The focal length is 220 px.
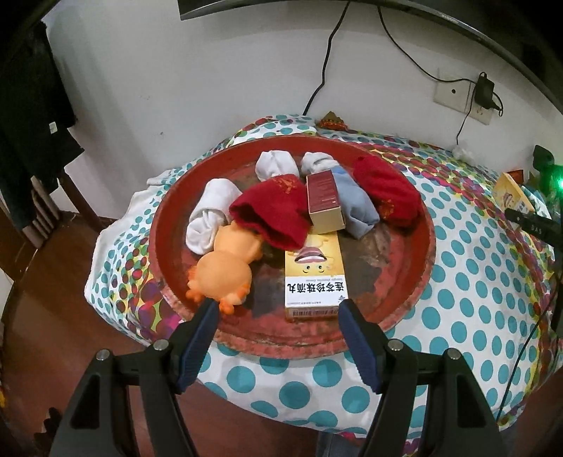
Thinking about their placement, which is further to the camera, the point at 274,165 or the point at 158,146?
the point at 158,146

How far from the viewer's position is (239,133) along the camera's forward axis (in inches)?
15.86

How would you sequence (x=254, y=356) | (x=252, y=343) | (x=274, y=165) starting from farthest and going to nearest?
(x=274, y=165) > (x=254, y=356) > (x=252, y=343)

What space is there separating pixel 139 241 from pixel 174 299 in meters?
0.32

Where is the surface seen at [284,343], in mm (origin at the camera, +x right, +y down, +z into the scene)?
(6, 85, 167)

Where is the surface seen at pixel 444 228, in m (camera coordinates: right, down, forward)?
(0.231, -0.019, 0.233)

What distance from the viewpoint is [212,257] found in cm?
17.6

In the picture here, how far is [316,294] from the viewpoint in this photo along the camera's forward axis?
163mm

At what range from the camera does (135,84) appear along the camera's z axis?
408 millimetres

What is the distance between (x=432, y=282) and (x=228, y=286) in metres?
0.21

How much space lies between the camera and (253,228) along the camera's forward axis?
19.6cm

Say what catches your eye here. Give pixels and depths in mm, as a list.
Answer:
- red tray [405,281]: 184 mm

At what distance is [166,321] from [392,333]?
0.22 meters

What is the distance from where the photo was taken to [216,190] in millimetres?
218

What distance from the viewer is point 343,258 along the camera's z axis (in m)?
0.22

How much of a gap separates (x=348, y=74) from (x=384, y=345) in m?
0.48

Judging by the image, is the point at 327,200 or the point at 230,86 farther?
the point at 230,86

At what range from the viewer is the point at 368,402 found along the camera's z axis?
0.421ft
